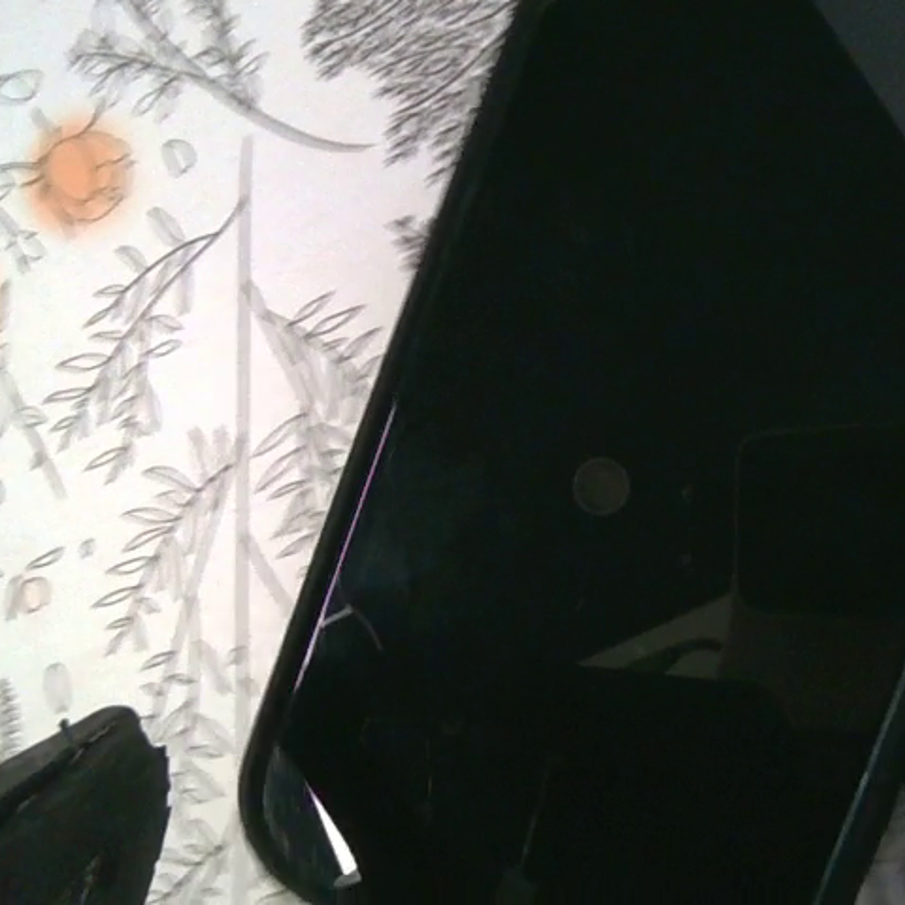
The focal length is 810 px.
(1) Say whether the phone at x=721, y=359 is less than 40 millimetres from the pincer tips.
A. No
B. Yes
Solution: A
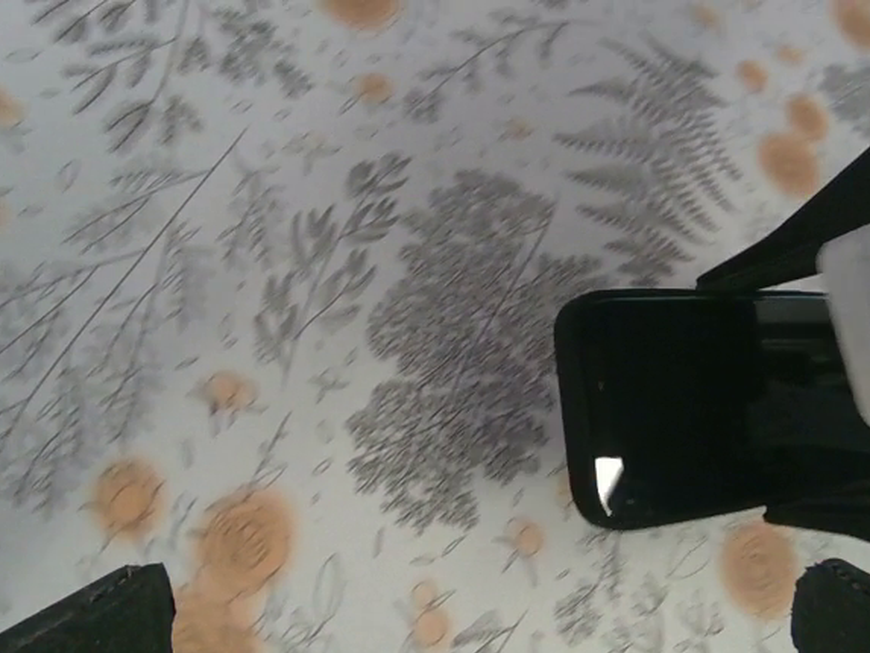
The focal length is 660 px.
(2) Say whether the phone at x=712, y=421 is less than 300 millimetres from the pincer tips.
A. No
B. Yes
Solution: B
